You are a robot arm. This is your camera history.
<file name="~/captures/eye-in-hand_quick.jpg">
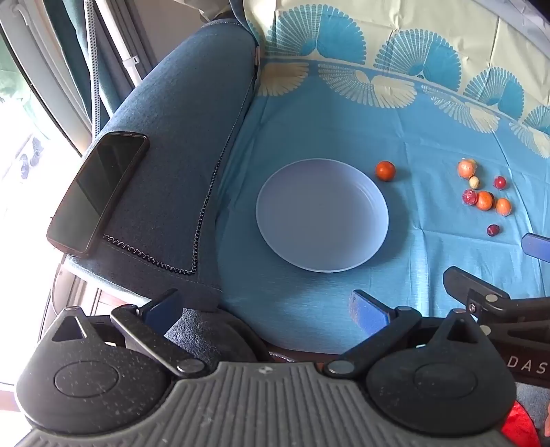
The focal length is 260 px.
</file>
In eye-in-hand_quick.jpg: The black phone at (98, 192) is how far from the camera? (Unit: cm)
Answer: The depth of the black phone at (98, 192) is 23.4 cm.
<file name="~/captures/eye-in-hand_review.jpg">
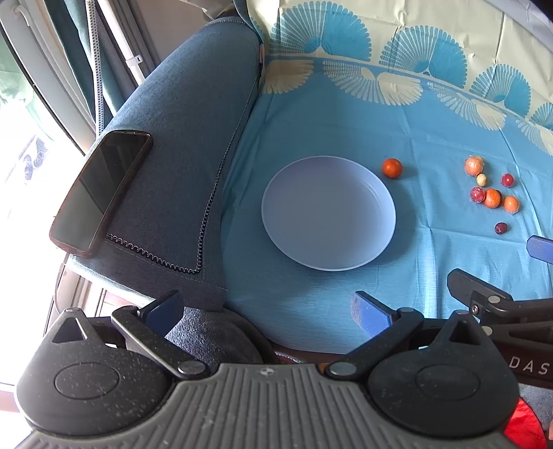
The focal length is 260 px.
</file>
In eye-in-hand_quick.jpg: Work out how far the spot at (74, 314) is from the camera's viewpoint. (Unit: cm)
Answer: The distance from the camera to the spot at (74, 314) comes out to 7.5 cm.
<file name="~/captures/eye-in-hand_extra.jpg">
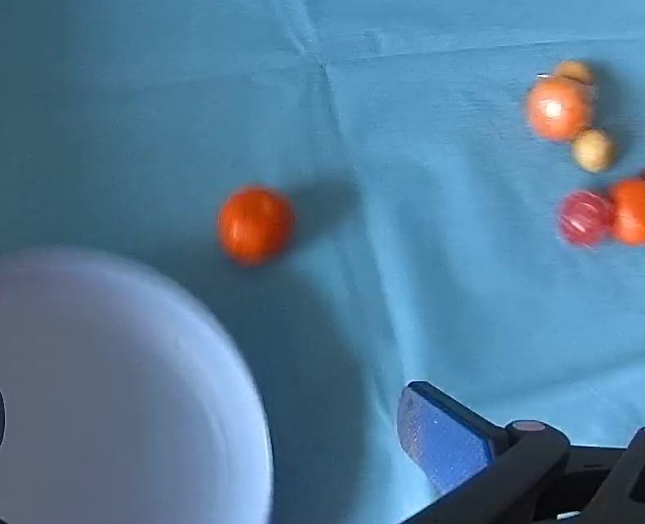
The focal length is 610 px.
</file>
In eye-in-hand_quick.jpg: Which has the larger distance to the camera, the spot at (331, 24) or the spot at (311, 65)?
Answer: Comparing how far the spot at (331, 24) and the spot at (311, 65) are from the camera, the farther is the spot at (311, 65).
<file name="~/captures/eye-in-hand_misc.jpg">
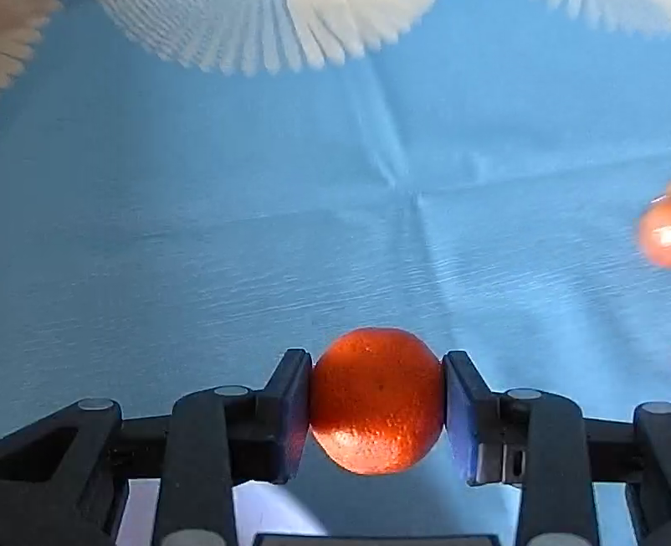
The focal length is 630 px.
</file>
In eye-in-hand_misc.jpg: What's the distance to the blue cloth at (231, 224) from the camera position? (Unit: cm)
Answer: The blue cloth at (231, 224) sits 32.7 cm from the camera.
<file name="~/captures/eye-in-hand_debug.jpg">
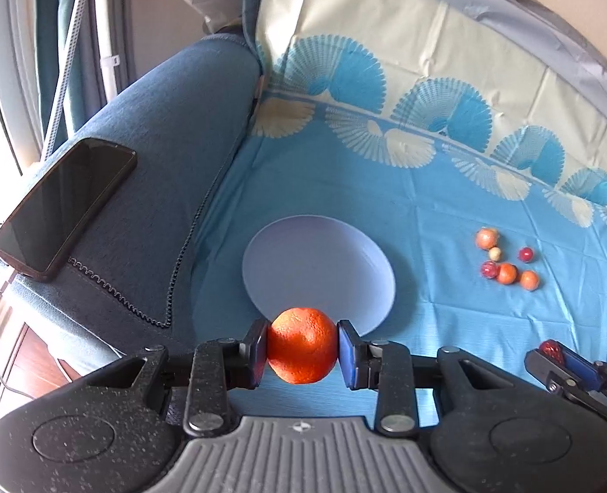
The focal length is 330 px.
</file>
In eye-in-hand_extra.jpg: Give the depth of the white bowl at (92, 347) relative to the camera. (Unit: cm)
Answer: The distance from the camera to the white bowl at (92, 347) comes out to 26.6 cm.
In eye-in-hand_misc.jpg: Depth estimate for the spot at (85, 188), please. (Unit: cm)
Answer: The distance from the camera to the spot at (85, 188) comes out to 33.7 cm.
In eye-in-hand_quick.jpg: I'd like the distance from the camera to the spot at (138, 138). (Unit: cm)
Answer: Along the camera's viewing axis, the spot at (138, 138) is 26.8 cm out.
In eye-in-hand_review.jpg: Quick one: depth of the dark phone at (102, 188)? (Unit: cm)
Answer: The distance from the camera to the dark phone at (102, 188) is 23.5 cm.
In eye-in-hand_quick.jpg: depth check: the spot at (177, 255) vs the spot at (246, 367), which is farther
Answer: Measured from the camera, the farther of the spot at (177, 255) and the spot at (246, 367) is the spot at (177, 255).
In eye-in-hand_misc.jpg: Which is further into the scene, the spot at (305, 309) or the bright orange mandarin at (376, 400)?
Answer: In terms of distance to the camera, between the spot at (305, 309) and the bright orange mandarin at (376, 400) the larger belongs to the spot at (305, 309).
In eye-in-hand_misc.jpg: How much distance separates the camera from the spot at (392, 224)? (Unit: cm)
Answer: The depth of the spot at (392, 224) is 32.7 cm.
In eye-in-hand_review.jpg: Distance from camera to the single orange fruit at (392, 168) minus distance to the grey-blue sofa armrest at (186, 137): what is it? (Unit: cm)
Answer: The additional distance from the camera to the single orange fruit at (392, 168), beyond the grey-blue sofa armrest at (186, 137), is 7.7 cm.
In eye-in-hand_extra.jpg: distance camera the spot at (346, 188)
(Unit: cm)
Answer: The spot at (346, 188) sits 32.6 cm from the camera.
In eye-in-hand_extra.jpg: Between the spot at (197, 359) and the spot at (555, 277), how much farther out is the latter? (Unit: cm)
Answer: Along the optical axis, the spot at (555, 277) is offset behind the spot at (197, 359) by 5.2 cm.
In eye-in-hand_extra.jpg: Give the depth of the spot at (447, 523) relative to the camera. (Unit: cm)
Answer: The estimated depth of the spot at (447, 523) from the camera is 7.3 cm.
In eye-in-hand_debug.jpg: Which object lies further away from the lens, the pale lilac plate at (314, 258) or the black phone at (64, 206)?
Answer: Between the pale lilac plate at (314, 258) and the black phone at (64, 206), the one lying at greater depth is the pale lilac plate.
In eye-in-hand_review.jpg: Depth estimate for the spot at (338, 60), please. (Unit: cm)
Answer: The spot at (338, 60) has a depth from the camera of 54.3 cm.
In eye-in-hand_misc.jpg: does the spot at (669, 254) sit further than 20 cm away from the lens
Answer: Yep.
